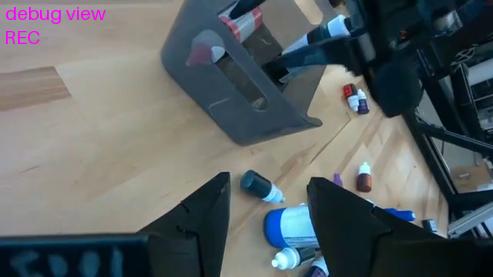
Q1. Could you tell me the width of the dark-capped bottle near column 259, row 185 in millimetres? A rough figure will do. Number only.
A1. 18

